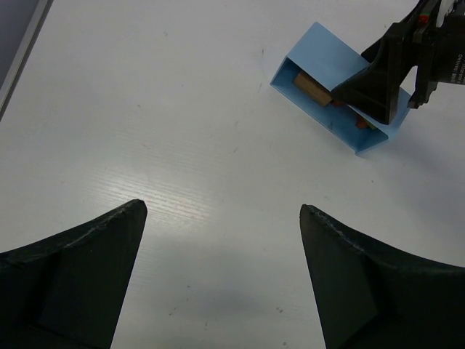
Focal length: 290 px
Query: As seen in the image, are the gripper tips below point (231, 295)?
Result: no
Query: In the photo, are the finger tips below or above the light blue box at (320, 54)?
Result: below
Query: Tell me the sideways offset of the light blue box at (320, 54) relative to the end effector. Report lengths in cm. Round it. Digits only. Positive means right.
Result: 11
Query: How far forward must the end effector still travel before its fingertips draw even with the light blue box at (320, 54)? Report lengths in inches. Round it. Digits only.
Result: 10
